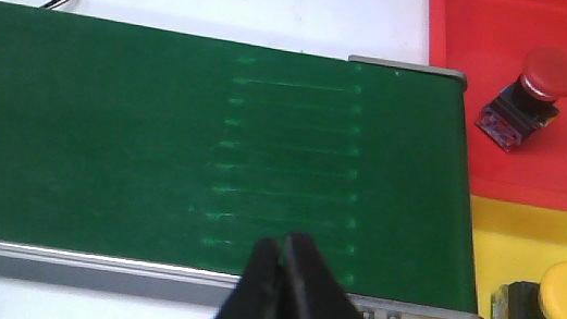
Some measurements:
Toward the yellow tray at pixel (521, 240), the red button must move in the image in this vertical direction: down.
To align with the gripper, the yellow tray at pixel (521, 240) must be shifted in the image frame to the left.
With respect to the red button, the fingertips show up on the left side of the frame.
